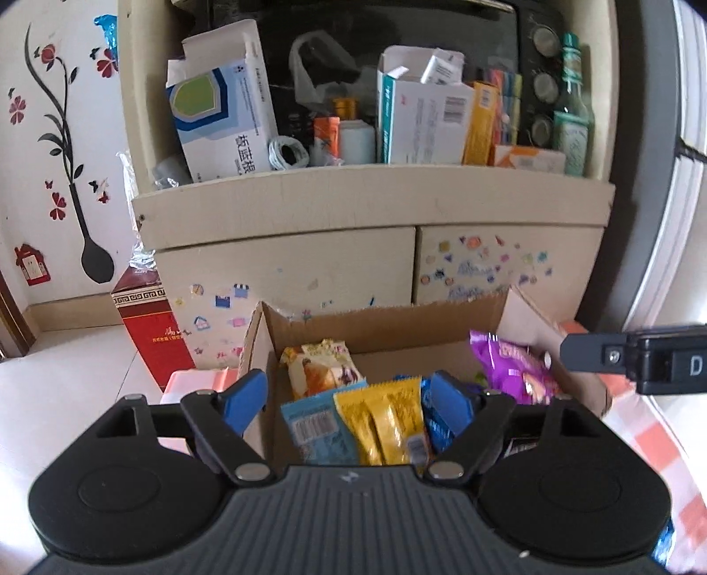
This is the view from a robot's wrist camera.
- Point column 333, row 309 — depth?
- roughly 34.3 centimeters
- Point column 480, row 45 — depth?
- roughly 27.3 centimeters
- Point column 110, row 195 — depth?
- roughly 66.3 centimeters
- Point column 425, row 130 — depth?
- roughly 25.6 centimeters
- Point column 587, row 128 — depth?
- roughly 29.0 centimeters
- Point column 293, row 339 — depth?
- roughly 34.5 centimeters
